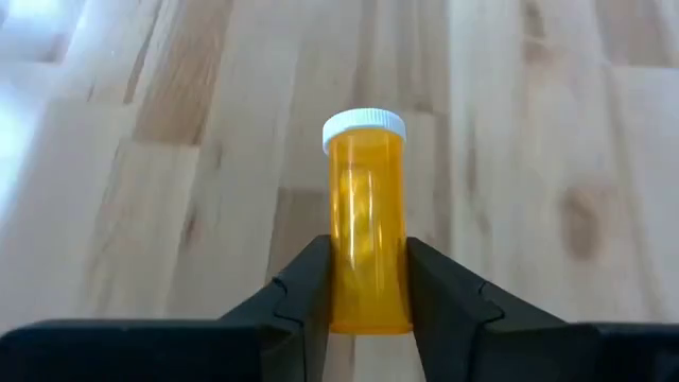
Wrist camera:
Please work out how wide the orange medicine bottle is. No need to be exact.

21 mm

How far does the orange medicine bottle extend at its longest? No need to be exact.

64 mm

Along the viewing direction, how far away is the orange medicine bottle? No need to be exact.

104 mm

